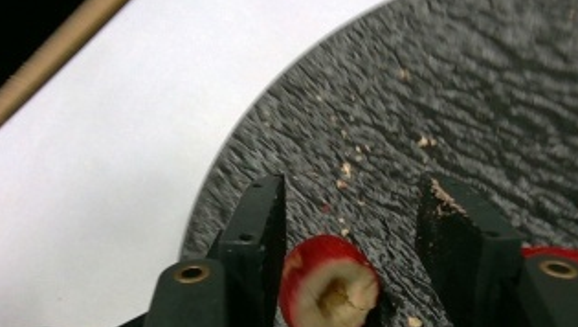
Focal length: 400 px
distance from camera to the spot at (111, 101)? 31.7cm
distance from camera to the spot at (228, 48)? 27.3cm
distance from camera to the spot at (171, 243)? 19.6cm
